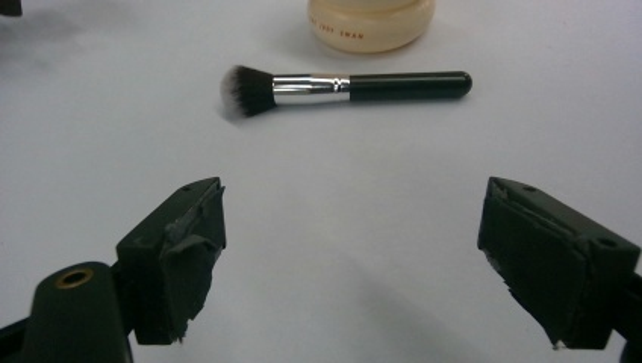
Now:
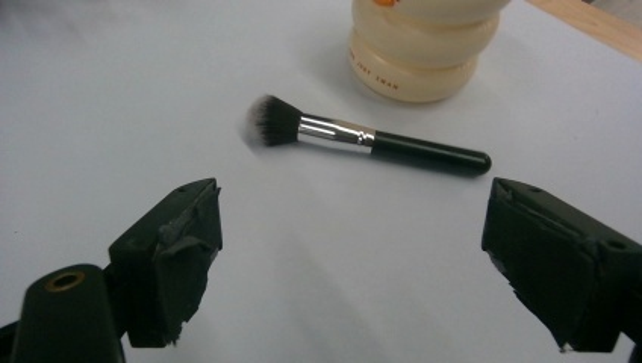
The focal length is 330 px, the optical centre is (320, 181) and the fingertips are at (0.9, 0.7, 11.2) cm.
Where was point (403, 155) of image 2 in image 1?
[382, 91]
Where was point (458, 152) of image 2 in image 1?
[435, 76]
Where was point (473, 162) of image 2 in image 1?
[453, 82]
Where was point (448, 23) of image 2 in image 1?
out of view
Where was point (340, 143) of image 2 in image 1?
[317, 96]
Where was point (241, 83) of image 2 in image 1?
[212, 72]
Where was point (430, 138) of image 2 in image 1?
[405, 71]
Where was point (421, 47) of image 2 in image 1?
out of view
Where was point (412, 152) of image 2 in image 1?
[390, 87]
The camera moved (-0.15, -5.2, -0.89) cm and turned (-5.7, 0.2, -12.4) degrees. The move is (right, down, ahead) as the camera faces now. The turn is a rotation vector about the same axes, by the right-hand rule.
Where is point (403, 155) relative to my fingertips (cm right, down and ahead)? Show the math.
Same point in image 1: (382, 91)
Lens distortion: small
With the camera's turn undone = (382, 91) rotated by (5.7, -0.2, 12.4) degrees = (405, 71)
Disparity in y = 71 - 155 = -84 px
Pixels from centre = 71 - 181 = -110 px
Depth = (focal length * move down - pixels from centre * move ahead) / disparity = (330 * (-5.2) - (-110) * (-0.89)) / (-84) = (-1716 - 97.9) / (-84) = -1813.9 / (-84) = 21.6 cm
Right of the camera = (x - centre x) * depth / focal length = (403 - 320) * 21.6 / 330 = 5.4 cm
Down from the camera = (y - centre y) * depth / focal length = (155 - 181) * 21.6 / 330 = -1.7 cm
From the fingertips = (right, down, depth) - fingertips = (5.4, -1.7, 21.6) - (0.9, 0.7, 11.2) = (4.5, -2.4, 10.4) cm
If I closed now, would that point be between the fingertips? no
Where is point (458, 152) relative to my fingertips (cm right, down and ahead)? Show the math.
Same point in image 1: (435, 76)
Lens distortion: small
With the camera's turn undone = (435, 76) rotated by (5.7, -0.2, 12.4) degrees = (462, 67)
Disparity in y = 67 - 152 = -85 px
Pixels from centre = 67 - 181 = -114 px
Depth = (focal length * move down - pixels from centre * move ahead) / disparity = (330 * (-5.2) - (-114) * (-0.89)) / (-85) = (-1716 - 101.46) / (-85) = -1817.46 / (-85) = 21.4 cm
Right of the camera = (x - centre x) * depth / focal length = (458 - 320) * 21.4 / 330 = 8.9 cm
Down from the camera = (y - centre y) * depth / focal length = (152 - 181) * 21.4 / 330 = -1.9 cm
From the fingertips = (right, down, depth) - fingertips = (8.9, -1.9, 21.4) - (0.9, 0.7, 11.2) = (8.0, -2.6, 10.2) cm
If I closed now, would that point be between the fingertips? no
